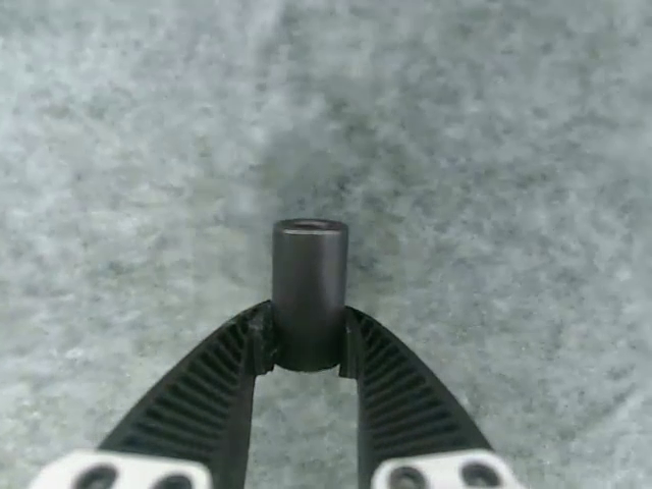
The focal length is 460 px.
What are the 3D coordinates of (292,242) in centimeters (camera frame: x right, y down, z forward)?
(-0.7, 0.1, 11.0)

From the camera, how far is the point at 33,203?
0.411 ft

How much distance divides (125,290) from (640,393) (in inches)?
5.99

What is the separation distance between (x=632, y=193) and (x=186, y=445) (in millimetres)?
120

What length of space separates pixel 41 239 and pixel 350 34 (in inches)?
3.90

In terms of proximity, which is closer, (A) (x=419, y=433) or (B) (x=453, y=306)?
(A) (x=419, y=433)

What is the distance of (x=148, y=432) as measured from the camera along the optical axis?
0.271ft

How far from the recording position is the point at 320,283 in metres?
0.11

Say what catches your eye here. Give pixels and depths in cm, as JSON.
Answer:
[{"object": "sleeve", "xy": [309, 290], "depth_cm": 11.2}]

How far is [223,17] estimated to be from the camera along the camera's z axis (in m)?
0.11

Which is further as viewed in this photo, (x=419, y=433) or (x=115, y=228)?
(x=115, y=228)

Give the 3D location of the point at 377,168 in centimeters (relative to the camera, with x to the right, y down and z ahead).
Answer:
(1.5, -1.9, 11.9)

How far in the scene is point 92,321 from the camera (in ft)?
0.44

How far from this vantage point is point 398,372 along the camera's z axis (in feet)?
0.32

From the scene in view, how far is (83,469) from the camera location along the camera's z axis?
71 mm

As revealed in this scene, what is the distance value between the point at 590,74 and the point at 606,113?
0.01m

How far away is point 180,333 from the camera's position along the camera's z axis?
5.29 inches
